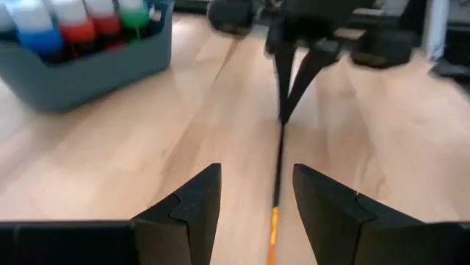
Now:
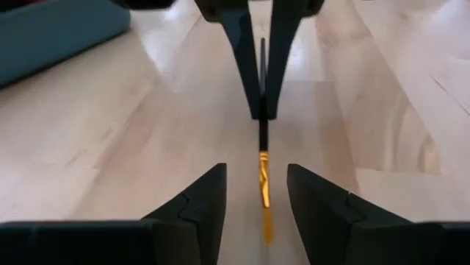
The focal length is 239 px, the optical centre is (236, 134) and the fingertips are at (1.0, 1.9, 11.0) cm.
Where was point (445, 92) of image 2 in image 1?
[400, 146]
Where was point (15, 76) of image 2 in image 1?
[87, 97]
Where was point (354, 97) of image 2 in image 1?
[337, 145]
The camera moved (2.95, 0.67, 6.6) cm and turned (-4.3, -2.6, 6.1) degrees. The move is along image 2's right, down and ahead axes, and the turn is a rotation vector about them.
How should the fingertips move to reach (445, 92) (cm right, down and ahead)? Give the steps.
Match in image 1: (400, 146)
Lens distortion: small
With the camera's turn undone = (400, 146) rotated by (4.3, 2.6, -6.1) degrees = (416, 109)
Disparity in x = 416 − 445 = -29 px
Pixels from centre = 416 − 236 = 180 px
Depth = (focal length × move right − pixels from centre × move ahead) ÷ disparity = (239 × 2.95 − 180 × 6.6) ÷ (-29) = (705.05 − 1188) ÷ (-29) = -482.95 ÷ (-29) = 16.7 cm
Right of the camera ≈ 14.8 cm
Down from the camera ≈ -3.0 cm
Offset = (right, down, depth) − fingertips = (14.8, -3.0, 16.7) − (1.0, 1.9, 11.0) = (13.8, -4.9, 5.7) cm
Between the fingers? no
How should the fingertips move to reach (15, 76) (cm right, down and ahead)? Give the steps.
Match in image 1: (87, 97)
Lens distortion: small
With the camera's turn undone = (87, 97) rotated by (4.3, 2.6, -6.1) degrees = (96, 95)
Disparity in x = 96 − 15 = 81 px
Pixels from centre = 96 − 236 = -140 px
Depth = (focal length × move right − pixels from centre × move ahead) ÷ disparity = (239 × 2.95 − (-140) × 6.6) ÷ 81 = (705.05 − (-924)) ÷ 81 = 1629.05 ÷ 81 = 20.1 cm
Right of the camera ≈ -19.0 cm
Down from the camera ≈ -5.0 cm
Offset = (right, down, depth) − fingertips = (-19.0, -5.0, 20.1) − (1.0, 1.9, 11.0) = (-20.0, -6.9, 9.1) cm
Between the fingers? no
